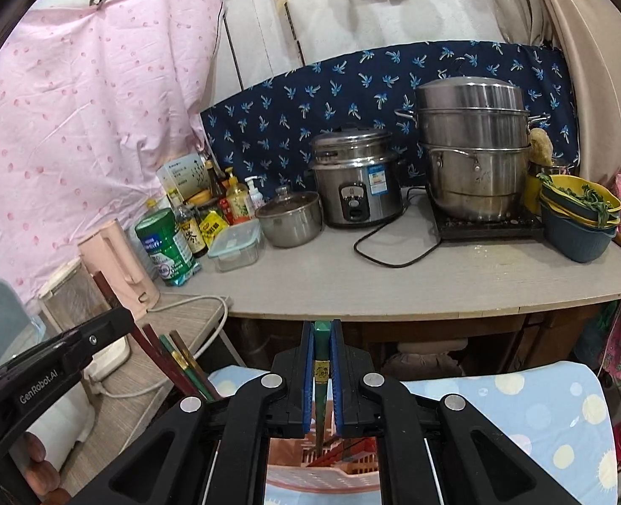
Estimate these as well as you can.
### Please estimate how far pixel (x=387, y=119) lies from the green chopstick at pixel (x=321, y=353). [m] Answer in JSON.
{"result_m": 0.853}

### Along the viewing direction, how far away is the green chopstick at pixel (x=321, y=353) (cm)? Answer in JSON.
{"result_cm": 10.8}

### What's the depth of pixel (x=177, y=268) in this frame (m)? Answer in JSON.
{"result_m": 0.676}

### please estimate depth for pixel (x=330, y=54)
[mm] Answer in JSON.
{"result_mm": 777}

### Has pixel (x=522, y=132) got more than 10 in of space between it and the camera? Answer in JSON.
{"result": true}

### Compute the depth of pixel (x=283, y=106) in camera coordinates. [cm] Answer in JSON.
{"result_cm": 84.1}

